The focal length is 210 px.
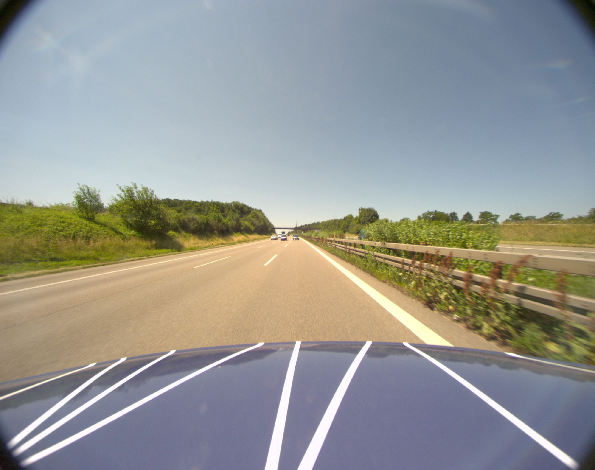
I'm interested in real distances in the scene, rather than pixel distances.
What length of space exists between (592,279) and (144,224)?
31.3 meters

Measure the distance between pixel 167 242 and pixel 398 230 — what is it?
2843 cm

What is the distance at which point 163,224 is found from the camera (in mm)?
27802

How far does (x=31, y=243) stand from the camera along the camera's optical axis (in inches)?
550

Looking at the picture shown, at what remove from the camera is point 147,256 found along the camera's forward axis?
20.6 metres

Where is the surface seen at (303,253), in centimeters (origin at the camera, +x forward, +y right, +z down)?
(1869, 45, 146)

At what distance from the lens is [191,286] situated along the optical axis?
7.37m

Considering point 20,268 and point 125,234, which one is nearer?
point 20,268

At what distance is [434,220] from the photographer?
141 ft

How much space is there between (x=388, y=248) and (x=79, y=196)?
91.6 feet

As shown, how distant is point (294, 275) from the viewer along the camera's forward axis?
343 inches

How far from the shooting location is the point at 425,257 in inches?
210

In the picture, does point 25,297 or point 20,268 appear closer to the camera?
point 25,297

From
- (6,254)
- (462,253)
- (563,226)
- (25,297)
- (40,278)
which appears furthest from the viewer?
(563,226)

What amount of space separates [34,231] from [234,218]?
5641 centimetres

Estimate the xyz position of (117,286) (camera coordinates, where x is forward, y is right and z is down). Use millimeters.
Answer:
(7702, -6692, 1812)

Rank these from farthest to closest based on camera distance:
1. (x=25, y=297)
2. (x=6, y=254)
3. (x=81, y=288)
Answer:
(x=6, y=254), (x=81, y=288), (x=25, y=297)

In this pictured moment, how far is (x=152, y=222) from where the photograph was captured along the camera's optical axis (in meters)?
31.1

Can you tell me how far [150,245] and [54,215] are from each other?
25.1 ft

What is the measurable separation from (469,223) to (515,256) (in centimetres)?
3907

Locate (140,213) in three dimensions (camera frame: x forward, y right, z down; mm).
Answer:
(25110, -19064, -2880)

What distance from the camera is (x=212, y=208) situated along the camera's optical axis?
52646 millimetres

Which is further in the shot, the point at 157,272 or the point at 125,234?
the point at 125,234
